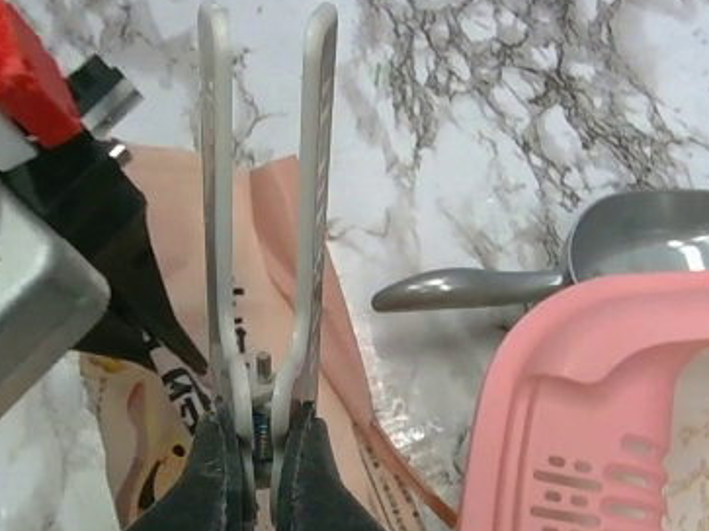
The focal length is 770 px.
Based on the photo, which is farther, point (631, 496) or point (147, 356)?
point (631, 496)

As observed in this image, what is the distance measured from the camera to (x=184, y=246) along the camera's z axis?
0.280 meters

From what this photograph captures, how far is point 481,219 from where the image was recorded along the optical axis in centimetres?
43.7

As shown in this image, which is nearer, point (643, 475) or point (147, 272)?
point (147, 272)

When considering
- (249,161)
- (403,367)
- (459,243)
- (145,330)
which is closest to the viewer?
(145,330)

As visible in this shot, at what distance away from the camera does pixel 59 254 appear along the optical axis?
12.1 cm

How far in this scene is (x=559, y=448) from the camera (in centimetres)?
28.4

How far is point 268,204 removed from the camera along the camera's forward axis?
30.3 centimetres

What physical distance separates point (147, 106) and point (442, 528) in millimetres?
308

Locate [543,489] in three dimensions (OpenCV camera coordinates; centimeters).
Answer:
(6.9, 8.2, 27.9)

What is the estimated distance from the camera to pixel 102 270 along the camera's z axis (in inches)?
8.31

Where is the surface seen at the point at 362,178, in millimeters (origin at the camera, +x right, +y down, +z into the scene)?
(4, -50, 452)

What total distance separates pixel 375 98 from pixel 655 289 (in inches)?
8.80

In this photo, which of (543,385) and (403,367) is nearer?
(543,385)

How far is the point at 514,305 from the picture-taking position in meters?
0.415

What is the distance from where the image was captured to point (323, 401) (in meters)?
0.298

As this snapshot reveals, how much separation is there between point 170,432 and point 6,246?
7.31 inches

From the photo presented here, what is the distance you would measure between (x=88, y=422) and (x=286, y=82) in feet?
0.775

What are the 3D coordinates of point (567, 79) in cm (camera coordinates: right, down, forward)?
(12.5, -11.0, 47.4)

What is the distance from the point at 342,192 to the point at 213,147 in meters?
0.321

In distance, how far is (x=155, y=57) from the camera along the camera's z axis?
1.633ft

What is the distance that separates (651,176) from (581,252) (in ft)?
0.288

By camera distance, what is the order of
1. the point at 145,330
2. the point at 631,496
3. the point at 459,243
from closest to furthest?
the point at 145,330, the point at 631,496, the point at 459,243
